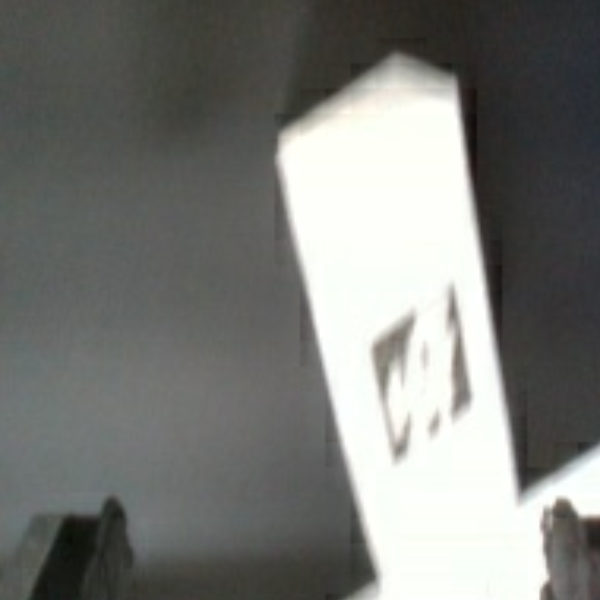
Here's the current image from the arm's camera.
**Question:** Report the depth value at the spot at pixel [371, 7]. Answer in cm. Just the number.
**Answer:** 11.7

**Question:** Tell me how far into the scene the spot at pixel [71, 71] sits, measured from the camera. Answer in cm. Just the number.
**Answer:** 10.8

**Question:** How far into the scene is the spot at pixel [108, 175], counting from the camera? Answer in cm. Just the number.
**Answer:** 11.4

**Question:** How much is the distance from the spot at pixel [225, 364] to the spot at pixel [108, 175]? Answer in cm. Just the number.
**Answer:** 3.8

